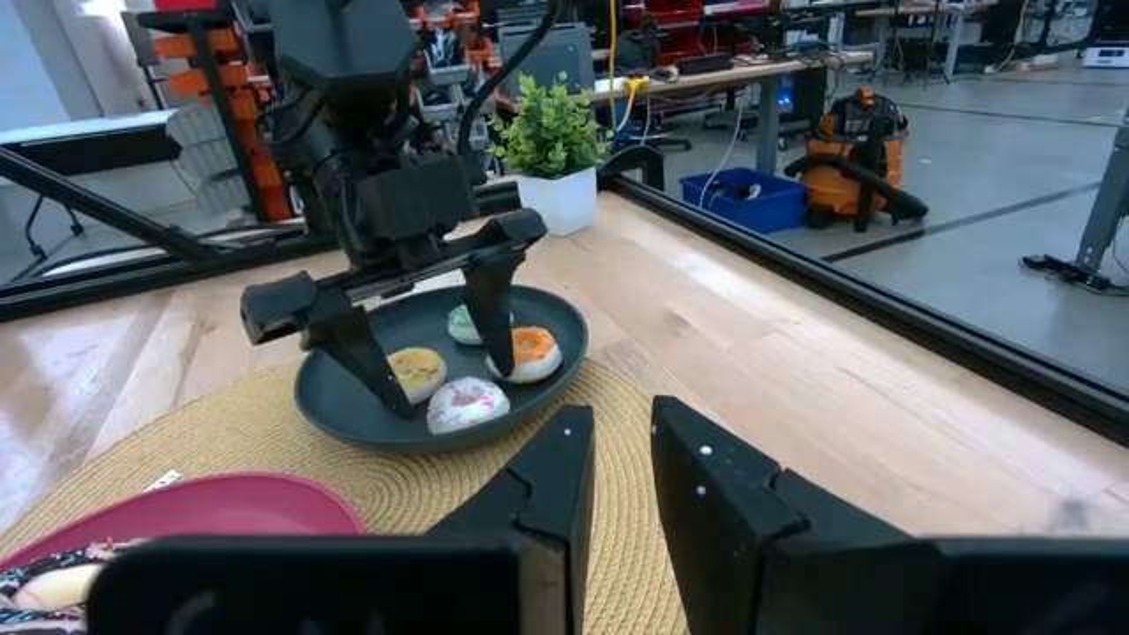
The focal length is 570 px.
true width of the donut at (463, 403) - 1.8 inches
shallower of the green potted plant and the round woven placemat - The round woven placemat
